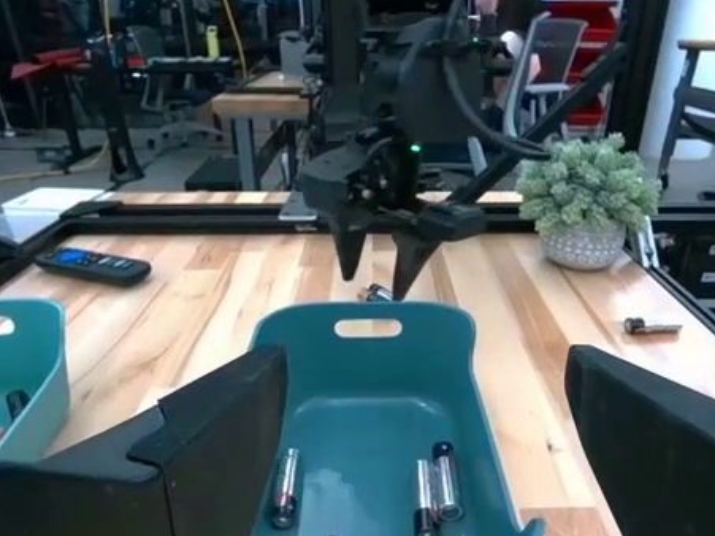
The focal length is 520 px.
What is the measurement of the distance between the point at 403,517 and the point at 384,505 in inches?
0.55

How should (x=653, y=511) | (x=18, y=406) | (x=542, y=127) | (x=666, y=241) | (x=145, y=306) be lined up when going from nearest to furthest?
(x=653, y=511)
(x=18, y=406)
(x=145, y=306)
(x=542, y=127)
(x=666, y=241)

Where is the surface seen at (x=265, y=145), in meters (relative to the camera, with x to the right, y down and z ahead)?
(-0.407, -0.547, 2.327)

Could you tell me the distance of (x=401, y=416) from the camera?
366 mm

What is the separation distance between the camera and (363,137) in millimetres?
410

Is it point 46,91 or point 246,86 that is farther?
point 46,91

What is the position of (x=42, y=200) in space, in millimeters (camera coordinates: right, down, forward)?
(-1601, -342, 2686)

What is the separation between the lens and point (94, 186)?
358.5 cm

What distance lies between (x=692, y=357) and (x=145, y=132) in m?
4.871

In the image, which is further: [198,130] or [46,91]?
[198,130]

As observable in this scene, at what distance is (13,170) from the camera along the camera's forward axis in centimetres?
390.9

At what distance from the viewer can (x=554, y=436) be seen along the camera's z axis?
349 millimetres

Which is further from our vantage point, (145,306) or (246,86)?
(246,86)

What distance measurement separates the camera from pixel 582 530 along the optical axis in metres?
0.280

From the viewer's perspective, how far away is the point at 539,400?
0.384m

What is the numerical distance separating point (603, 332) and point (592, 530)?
229mm

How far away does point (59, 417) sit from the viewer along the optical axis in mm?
360

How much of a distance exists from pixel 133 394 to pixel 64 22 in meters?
4.729

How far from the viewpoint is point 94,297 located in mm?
551

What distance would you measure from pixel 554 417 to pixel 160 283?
16.79 inches

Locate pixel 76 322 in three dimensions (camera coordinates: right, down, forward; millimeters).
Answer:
(-269, 53, 505)

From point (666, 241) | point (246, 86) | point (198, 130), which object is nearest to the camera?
point (666, 241)

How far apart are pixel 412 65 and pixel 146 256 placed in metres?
0.447
